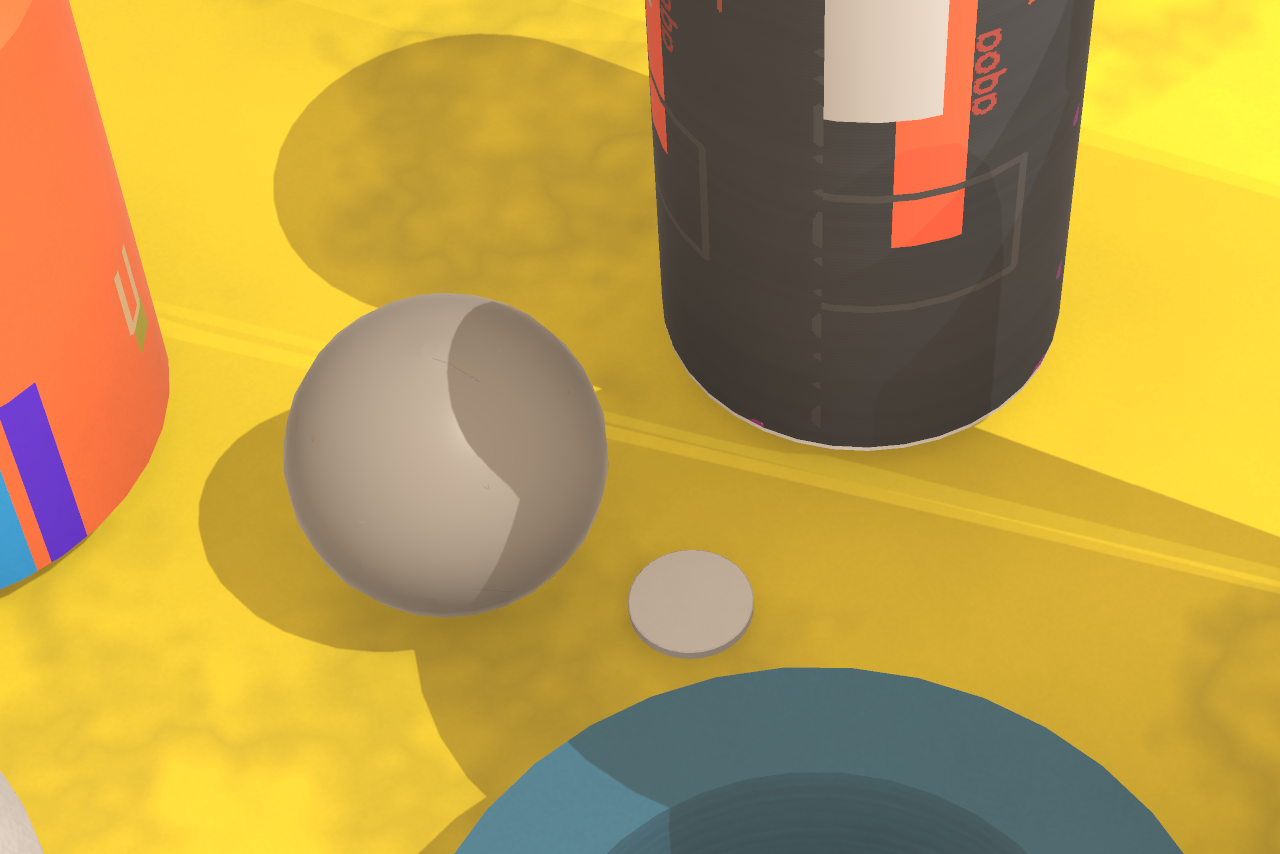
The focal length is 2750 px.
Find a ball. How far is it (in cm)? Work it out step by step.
Position in the image: (445, 454)
Edge pixels: (429, 294), (461, 615)
Span in pixels = sqrt((461 - 429)**2 + (615 - 294)**2) = 323 px
True span ~ 4.8 cm
Distance = focal length * true span / span in pixels = 2750 * 4.8 / 323 = 40.9 cm
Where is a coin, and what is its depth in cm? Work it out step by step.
Position in the image: (691, 604)
Edge pixels: (628, 604), (753, 604)
Span in pixels = 753 - 628 = 125 px
True span ~ 1.9 cm
Distance = focal length * true span / span in pixels = 2750 * 1.9 / 125 = 41.8 cm
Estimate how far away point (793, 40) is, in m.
0.372
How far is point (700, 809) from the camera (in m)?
0.381
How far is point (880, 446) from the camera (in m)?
0.438
